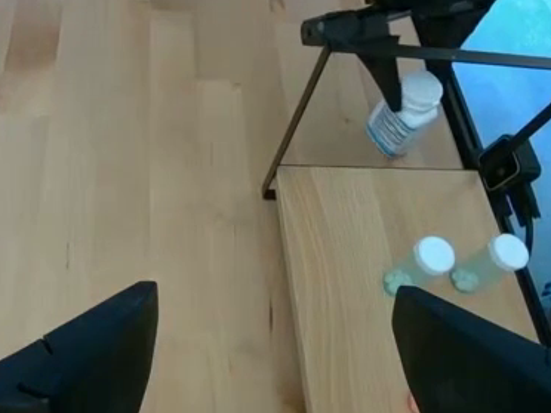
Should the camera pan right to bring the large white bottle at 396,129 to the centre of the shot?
Yes.
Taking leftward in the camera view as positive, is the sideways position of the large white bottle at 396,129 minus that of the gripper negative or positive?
Negative.
